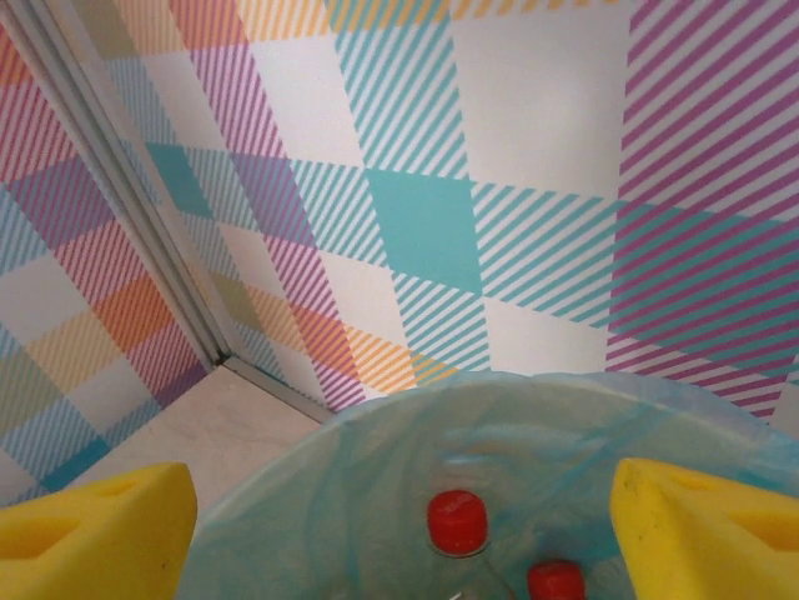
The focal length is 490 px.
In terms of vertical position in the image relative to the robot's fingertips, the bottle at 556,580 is further down.
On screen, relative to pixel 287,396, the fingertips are lower.
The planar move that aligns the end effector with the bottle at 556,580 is 8.6 centimeters to the right and 17.8 centimeters down.
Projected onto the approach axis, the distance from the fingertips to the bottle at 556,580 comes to 10.2 centimeters.
